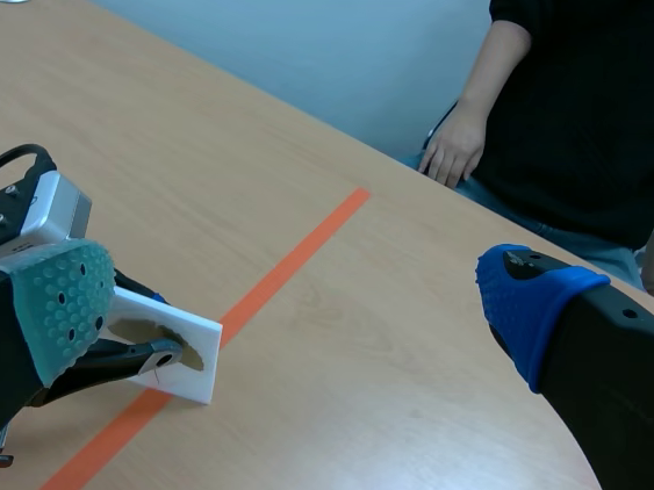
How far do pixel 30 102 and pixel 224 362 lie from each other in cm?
42.8

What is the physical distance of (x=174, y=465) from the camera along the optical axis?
0.313 m

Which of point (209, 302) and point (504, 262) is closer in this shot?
point (504, 262)

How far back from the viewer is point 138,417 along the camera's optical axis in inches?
12.97

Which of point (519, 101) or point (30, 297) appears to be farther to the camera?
point (519, 101)

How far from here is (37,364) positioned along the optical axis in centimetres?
9.1

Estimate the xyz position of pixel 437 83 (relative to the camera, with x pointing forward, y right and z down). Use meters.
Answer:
(1.049, 0.256, -0.376)

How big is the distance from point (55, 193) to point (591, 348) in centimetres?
23.4

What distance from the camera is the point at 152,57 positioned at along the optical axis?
0.694m

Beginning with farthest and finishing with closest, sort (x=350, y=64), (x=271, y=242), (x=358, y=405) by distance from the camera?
1. (x=350, y=64)
2. (x=271, y=242)
3. (x=358, y=405)

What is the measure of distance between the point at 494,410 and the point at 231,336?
0.241 m

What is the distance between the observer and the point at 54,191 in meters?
0.223

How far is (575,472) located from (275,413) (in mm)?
257

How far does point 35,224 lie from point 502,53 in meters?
0.736

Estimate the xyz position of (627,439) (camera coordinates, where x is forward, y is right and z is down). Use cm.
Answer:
(7.0, 4.8, 3.1)

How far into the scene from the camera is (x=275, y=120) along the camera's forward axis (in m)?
0.644

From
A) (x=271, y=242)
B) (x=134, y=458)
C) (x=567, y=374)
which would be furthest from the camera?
(x=271, y=242)

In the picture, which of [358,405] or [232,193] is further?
[232,193]

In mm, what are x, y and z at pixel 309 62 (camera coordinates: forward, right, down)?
(1049, -40, -422)

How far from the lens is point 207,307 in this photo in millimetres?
408

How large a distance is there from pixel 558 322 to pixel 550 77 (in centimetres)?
75.6

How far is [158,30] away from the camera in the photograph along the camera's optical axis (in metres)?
0.952

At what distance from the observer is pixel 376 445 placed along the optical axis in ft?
1.159
